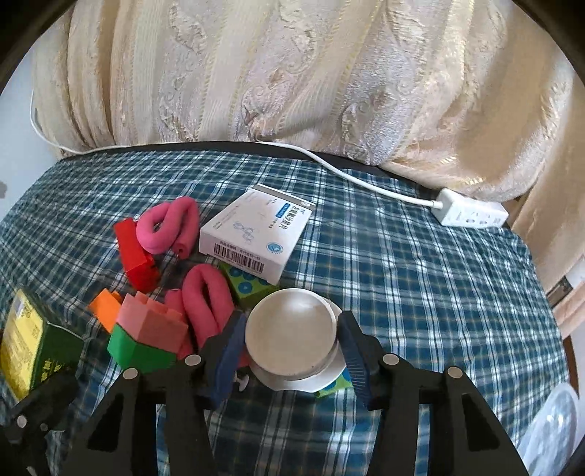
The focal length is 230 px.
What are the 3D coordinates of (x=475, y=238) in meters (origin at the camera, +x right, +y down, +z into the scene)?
(0.270, -0.028, 0.254)

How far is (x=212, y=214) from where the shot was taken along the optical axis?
0.712 feet

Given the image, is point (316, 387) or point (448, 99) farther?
point (448, 99)

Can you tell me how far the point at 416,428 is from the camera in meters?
0.042

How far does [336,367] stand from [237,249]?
94mm

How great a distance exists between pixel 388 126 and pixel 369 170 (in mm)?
92

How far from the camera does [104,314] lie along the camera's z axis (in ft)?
0.327

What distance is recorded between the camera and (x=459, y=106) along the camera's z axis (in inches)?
8.55

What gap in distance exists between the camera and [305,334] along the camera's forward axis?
0.110 m

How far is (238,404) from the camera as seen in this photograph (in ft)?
0.354

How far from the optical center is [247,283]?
0.495ft

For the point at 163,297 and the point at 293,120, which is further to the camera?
the point at 293,120

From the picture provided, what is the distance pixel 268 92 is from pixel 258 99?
0.019 meters

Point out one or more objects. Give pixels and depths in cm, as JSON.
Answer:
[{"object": "white cup", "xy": [292, 333], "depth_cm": 11.1}, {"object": "white box", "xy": [255, 234], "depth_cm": 15.4}]

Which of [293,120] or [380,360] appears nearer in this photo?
[380,360]

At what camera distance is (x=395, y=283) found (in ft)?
0.602

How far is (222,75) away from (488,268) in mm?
470

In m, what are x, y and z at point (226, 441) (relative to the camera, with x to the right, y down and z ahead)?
(-0.039, 0.104, 0.092)
